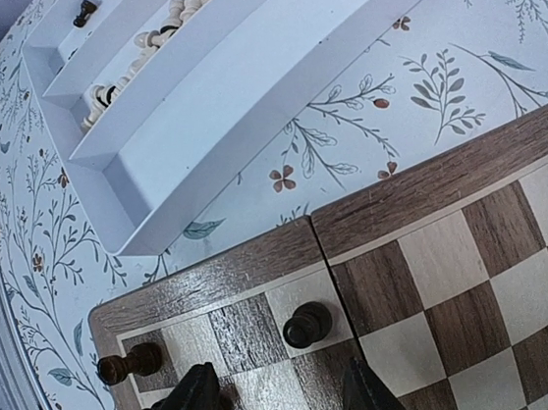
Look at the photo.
Q: Kindly provide the distance between the surface at (248, 69) and the dark pawn at (307, 324). (Unit: cm)
A: 14.6
Q: Distance of the dark pawn at (307, 324) from the lens? (Unit: cm)
A: 10.7
Q: How far into the scene is the surface at (277, 168), counting from the camera? (Unit: cm)
A: 17.3
Q: Which has the larger distance to the camera, the surface at (235, 220) or the surface at (487, 333)?
A: surface at (235, 220)
